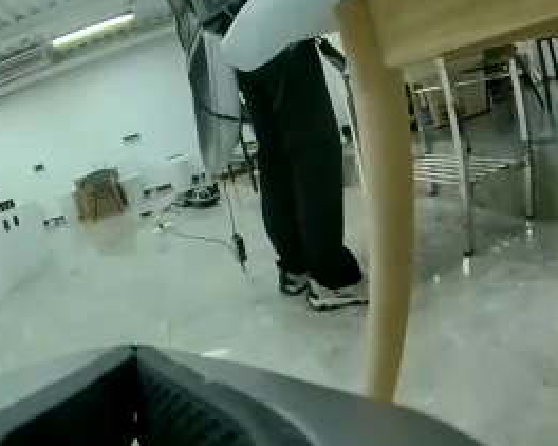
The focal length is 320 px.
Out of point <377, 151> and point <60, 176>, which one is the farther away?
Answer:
Point <60, 176>
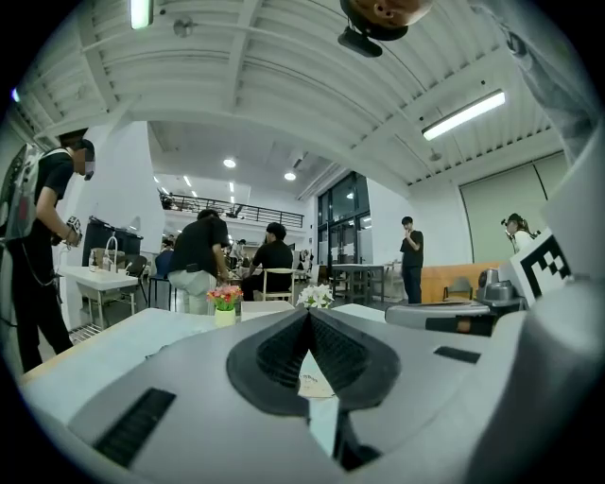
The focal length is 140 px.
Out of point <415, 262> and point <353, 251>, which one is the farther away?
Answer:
Point <353, 251>
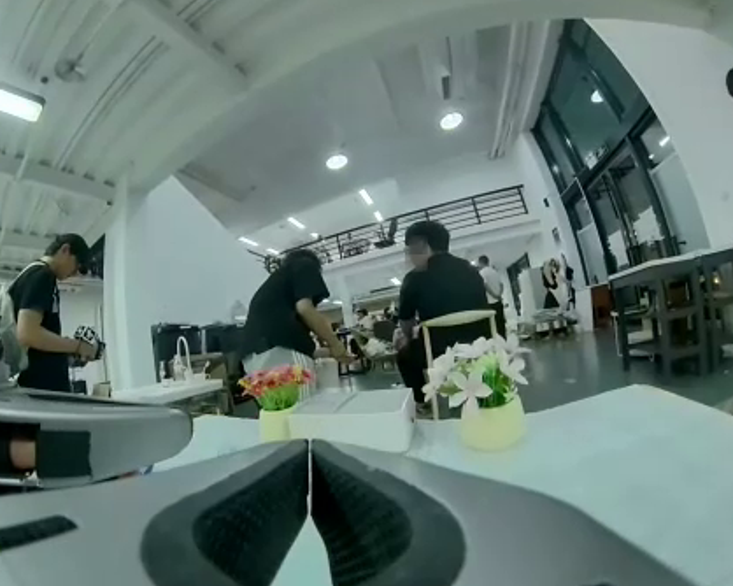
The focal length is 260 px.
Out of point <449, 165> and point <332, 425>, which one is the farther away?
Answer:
Point <449, 165>
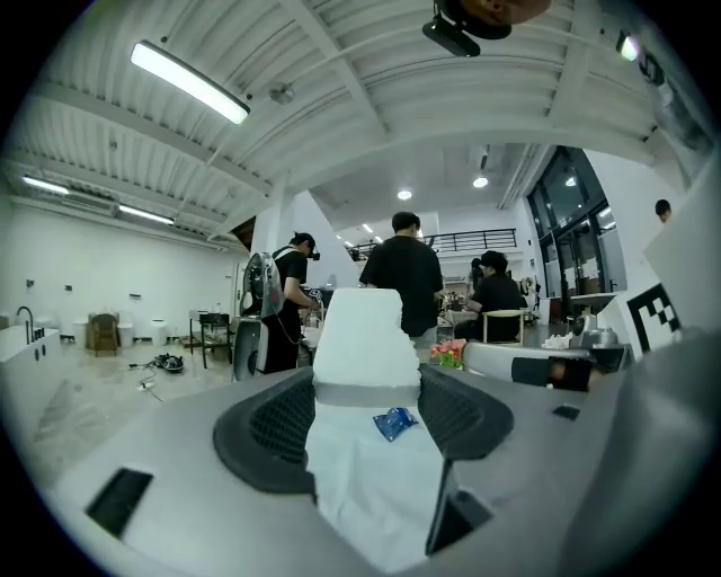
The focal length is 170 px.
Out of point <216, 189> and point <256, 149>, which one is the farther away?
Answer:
Point <216, 189>
